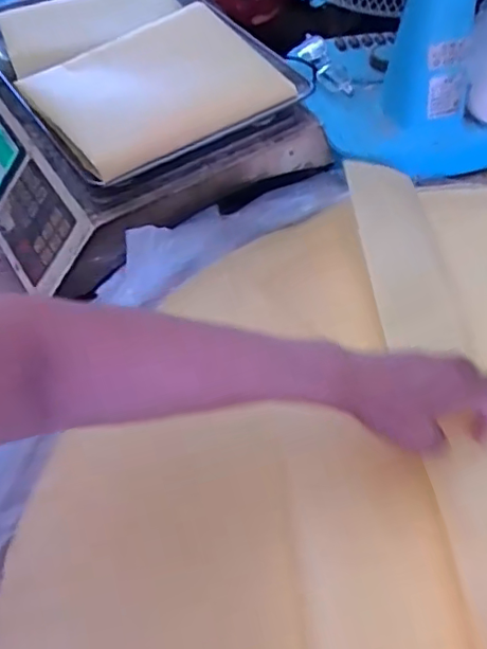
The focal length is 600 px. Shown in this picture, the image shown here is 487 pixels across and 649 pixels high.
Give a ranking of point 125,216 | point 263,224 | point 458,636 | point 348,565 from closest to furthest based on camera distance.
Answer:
point 458,636 < point 348,565 < point 125,216 < point 263,224

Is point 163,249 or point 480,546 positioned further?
point 163,249

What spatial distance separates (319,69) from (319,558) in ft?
1.92

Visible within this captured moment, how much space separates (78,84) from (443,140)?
0.38 m

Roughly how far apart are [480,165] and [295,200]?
234mm

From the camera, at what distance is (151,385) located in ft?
1.13

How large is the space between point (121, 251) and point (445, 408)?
1.075 ft

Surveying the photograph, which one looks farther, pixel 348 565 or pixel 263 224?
pixel 263 224

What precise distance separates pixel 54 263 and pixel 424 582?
1.318 ft

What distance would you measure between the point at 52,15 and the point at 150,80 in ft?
0.59

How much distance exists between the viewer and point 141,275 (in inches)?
22.67

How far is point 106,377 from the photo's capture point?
33.2 cm

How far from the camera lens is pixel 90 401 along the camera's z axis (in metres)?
0.34

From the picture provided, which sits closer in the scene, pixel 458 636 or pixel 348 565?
pixel 458 636

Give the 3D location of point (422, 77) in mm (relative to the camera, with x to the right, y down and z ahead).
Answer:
(189, -257, 632)

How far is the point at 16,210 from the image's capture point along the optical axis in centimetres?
61.2

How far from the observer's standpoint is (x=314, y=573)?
0.42 m

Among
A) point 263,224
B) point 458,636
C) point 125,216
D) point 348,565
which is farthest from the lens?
point 263,224

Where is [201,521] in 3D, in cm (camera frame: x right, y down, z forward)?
(-3.1, 14.9, 44.7)

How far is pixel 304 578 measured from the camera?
41.8cm

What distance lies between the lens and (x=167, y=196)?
0.57 m

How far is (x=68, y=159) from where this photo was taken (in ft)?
1.90

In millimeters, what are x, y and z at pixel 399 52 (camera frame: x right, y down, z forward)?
(173, -296, 666)
